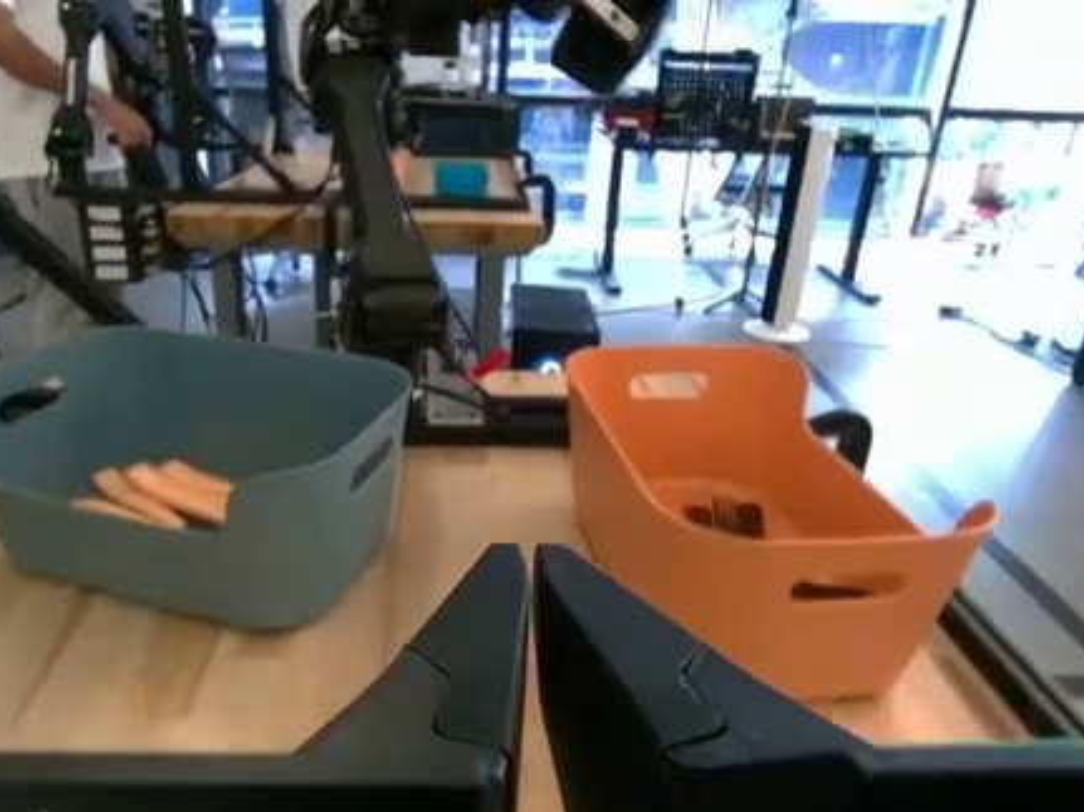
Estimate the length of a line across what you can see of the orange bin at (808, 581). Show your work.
True size: about 28.4 cm
Edge pixels: (567, 370), (931, 630)
Size in pixels = sqrt((931 - 567)^2 + (630 - 370)^2) = 447 px
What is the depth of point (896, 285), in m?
4.77
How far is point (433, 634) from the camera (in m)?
0.08
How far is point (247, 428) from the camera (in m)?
0.63
